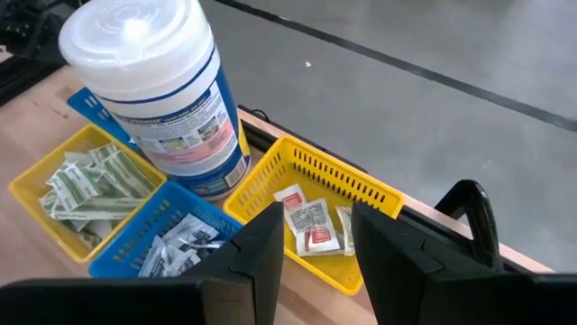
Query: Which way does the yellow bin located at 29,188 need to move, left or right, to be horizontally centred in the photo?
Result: Right
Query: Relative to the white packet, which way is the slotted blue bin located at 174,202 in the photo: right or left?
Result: Left
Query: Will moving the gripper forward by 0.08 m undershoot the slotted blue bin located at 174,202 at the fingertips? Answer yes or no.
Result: Yes
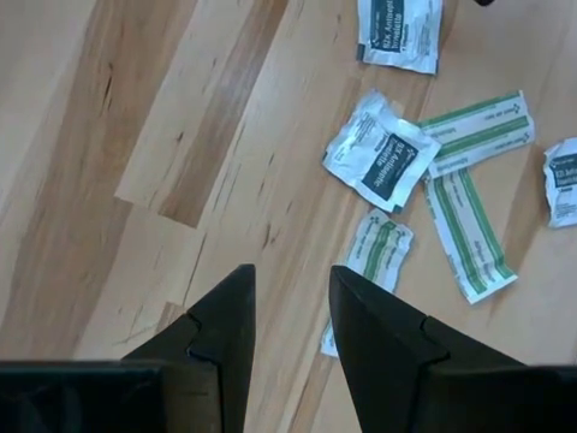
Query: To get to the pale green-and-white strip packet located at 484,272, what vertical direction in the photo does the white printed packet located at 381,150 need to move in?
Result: Down
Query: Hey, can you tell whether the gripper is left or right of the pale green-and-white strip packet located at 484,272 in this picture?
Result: Left
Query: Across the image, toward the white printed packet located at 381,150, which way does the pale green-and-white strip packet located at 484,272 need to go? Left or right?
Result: Left
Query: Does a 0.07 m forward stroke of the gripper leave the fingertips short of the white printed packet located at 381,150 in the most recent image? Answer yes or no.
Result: Yes
